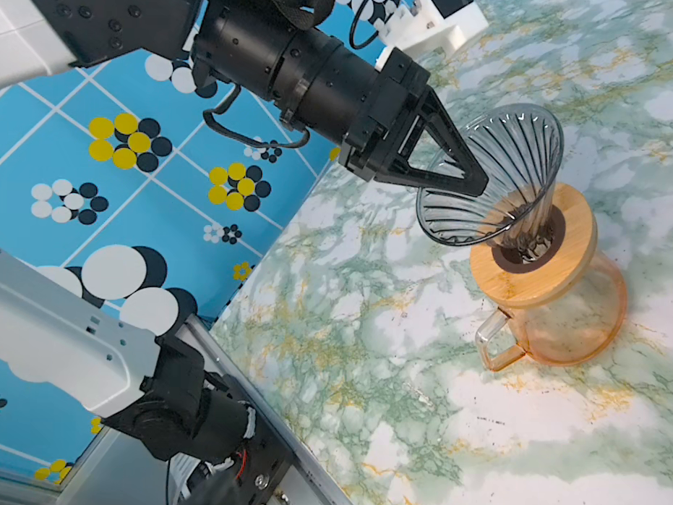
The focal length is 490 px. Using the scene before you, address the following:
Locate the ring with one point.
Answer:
[533,255]

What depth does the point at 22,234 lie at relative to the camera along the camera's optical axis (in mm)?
771

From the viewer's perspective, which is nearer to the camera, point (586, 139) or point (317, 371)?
point (586, 139)

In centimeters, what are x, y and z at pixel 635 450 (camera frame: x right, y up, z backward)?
(20.5, -13.0, -30.3)

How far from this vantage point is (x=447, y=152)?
0.333m

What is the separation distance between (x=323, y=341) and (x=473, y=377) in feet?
0.738

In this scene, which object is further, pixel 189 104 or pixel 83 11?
pixel 189 104

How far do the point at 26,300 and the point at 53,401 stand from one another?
0.445 m

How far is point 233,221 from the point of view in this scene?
2.909 feet

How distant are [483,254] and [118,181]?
61.4cm

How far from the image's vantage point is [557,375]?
1.218 feet

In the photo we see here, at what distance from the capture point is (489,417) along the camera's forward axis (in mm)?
398

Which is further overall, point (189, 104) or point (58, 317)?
point (189, 104)

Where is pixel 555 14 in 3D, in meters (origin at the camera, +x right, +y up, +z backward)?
(0.318, 0.327, -0.635)

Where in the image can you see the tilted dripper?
(511,157)

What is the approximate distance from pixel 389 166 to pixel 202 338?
575 mm

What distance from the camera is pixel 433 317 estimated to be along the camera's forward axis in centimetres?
50.1

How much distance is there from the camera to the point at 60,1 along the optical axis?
294 mm

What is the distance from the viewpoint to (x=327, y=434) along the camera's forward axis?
1.728 feet
